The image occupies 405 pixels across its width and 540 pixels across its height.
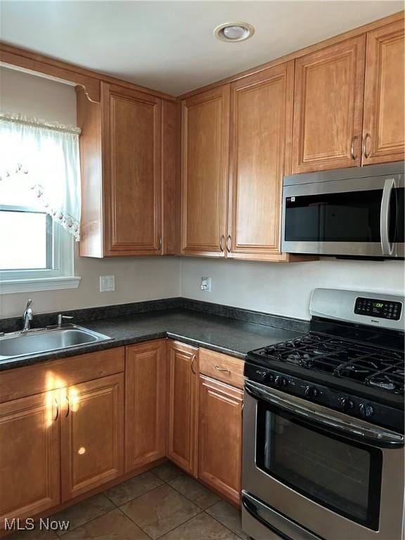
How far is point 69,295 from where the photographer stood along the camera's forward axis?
2654 mm

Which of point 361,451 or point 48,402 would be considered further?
point 48,402

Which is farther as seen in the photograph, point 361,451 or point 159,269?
point 159,269

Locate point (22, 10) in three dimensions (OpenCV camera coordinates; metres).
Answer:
(-0.77, -1.10, 1.74)

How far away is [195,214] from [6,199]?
1.15 m

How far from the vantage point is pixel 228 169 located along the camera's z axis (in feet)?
8.21

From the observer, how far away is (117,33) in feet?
6.34

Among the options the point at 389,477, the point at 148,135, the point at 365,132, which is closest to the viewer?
the point at 389,477

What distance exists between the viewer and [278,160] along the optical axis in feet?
7.28

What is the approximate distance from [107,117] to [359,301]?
1801 millimetres

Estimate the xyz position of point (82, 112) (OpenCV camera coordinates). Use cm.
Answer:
(-75, -99, 257)

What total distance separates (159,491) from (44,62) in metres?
2.47

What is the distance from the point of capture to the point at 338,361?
184 centimetres

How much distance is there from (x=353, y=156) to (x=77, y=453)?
202 centimetres

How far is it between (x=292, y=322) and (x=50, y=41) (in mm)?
1996

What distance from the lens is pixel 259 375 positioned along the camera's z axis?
6.24ft

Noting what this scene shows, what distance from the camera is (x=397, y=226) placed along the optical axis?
1.73 meters

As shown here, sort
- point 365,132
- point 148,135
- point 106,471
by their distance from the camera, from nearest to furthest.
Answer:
point 365,132
point 106,471
point 148,135

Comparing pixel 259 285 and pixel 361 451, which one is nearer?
pixel 361 451

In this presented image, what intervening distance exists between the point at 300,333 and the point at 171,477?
3.83 ft

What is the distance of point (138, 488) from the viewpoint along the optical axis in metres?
2.37

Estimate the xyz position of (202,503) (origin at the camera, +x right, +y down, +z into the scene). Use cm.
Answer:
(0, 128, 225)

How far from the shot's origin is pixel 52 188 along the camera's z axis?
96.7 inches
